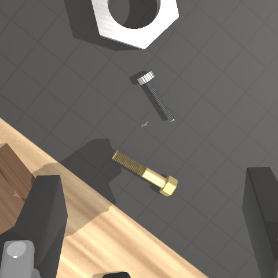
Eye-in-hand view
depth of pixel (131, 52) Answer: 193 millimetres
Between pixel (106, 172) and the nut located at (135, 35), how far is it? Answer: 64 millimetres
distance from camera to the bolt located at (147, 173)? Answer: 196 millimetres
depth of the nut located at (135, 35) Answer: 175 millimetres
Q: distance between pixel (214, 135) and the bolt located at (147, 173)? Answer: 35 millimetres
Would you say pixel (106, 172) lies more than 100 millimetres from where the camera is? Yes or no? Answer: yes
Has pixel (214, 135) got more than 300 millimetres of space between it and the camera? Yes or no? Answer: no
